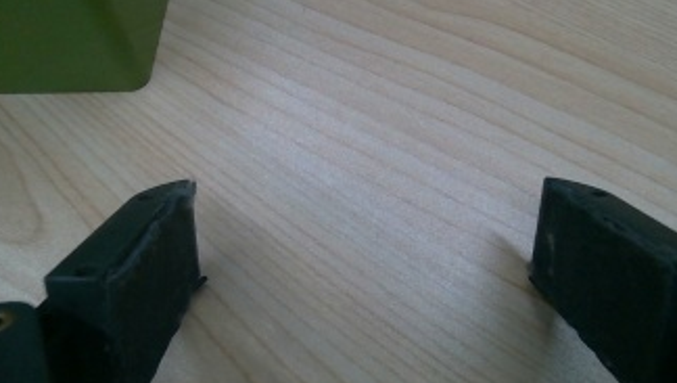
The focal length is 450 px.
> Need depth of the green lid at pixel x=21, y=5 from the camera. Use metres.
Roughly 0.12 m from the viewpoint.
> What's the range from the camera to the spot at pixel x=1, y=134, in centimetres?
That's 16 cm.
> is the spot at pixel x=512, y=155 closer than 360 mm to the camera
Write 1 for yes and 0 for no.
1
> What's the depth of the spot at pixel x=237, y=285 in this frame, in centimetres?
Its depth is about 14 cm.
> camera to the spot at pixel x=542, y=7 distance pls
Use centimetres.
About 18 cm.
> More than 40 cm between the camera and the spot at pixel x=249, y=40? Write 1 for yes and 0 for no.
0
